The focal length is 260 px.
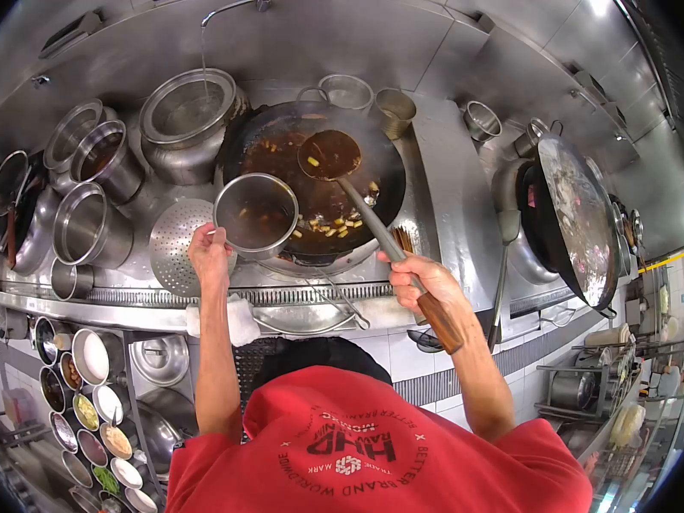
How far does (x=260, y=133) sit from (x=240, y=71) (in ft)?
1.048

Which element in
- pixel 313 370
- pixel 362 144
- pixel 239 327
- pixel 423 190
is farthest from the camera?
pixel 423 190

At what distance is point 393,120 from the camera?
83.4 cm

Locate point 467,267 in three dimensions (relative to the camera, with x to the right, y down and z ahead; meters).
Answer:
(0.398, 0.036, 0.763)

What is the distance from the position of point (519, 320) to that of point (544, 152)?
2.026ft

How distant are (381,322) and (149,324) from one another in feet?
2.125

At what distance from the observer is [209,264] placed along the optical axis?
1.219 ft

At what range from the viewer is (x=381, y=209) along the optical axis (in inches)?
26.35

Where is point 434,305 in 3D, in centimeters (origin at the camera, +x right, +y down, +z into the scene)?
(11.7, 6.2, 31.6)

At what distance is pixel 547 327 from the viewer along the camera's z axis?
165.9 cm

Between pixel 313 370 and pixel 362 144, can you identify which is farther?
pixel 362 144

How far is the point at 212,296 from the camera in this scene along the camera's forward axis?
1.204 feet

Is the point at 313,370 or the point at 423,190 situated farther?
the point at 423,190

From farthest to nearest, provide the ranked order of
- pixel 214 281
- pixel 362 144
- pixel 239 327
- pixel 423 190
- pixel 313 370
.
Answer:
pixel 423 190, pixel 362 144, pixel 239 327, pixel 313 370, pixel 214 281

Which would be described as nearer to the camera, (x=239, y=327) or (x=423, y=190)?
(x=239, y=327)

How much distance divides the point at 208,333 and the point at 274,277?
371 millimetres

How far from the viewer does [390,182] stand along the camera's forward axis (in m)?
0.638

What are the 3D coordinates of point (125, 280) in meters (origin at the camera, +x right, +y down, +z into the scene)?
(-0.667, 0.080, 0.607)

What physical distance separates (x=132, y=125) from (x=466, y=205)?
1269 millimetres

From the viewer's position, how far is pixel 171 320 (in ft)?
1.859

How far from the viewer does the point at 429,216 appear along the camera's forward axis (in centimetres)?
84.0

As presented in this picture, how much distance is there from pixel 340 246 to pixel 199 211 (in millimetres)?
394

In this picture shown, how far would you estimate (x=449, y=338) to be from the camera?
0.285m
